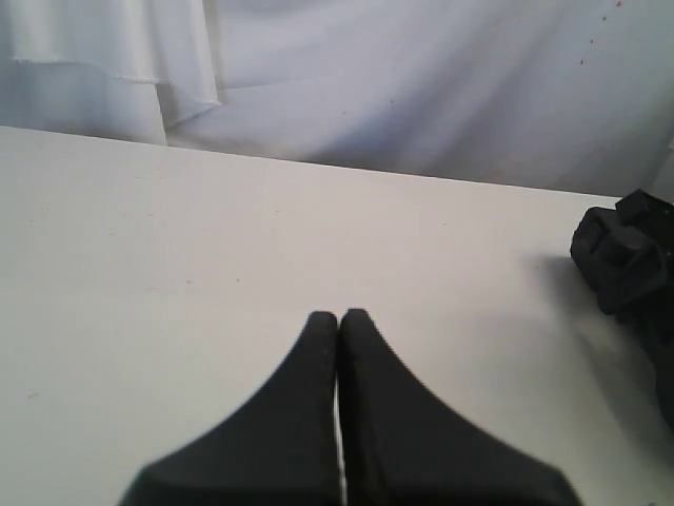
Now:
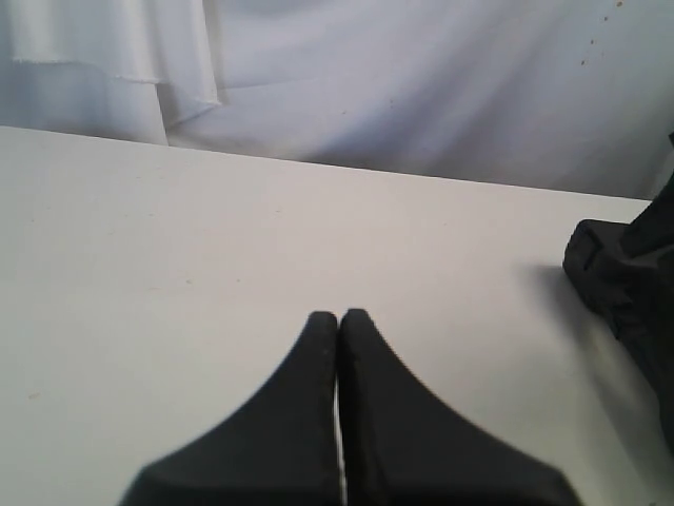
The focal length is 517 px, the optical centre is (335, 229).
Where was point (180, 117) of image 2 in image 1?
[180, 117]
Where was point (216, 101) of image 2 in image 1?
[216, 101]
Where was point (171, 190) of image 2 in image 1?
[171, 188]
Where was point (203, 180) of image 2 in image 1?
[203, 179]
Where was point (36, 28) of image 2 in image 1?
[35, 28]
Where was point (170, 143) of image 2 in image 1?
[169, 144]
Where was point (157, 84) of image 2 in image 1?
[157, 85]
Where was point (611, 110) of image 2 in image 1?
[609, 110]
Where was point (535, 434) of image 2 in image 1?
[538, 429]
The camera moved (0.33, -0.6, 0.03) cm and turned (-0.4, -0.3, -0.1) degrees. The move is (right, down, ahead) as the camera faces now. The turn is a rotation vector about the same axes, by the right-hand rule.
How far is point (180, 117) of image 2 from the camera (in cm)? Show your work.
Match in image 1: (180, 117)
Lens distortion: small
Without the rotation = (180, 117) rotated by (0.4, 0.3, 0.1) degrees = (183, 113)
Parallax in y = 113 − 117 = -4 px, too small to triangulate
Depth by eye ≈ 87.2 cm
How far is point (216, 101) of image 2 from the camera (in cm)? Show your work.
Match in image 1: (216, 101)
Lens distortion: small
Without the rotation = (216, 101) rotated by (0.4, 0.3, 0.1) degrees = (219, 97)
Parallax in y = 97 − 101 = -4 px, too small to triangulate
Depth by eye ≈ 83.8 cm
